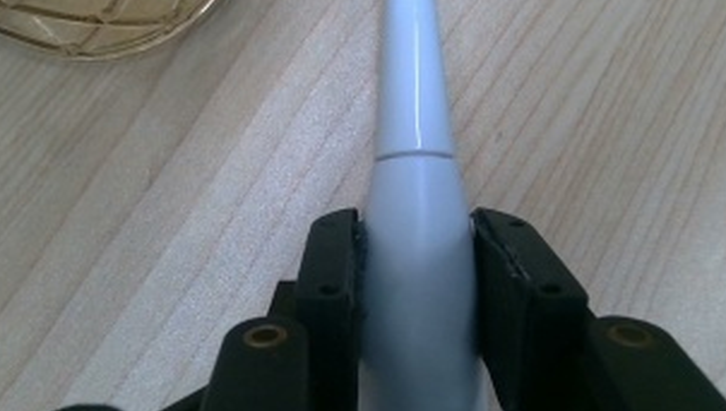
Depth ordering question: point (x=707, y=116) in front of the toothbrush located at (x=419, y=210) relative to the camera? no
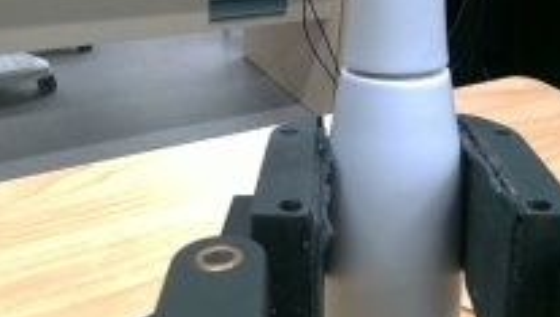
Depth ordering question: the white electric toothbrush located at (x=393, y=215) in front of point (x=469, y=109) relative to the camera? yes
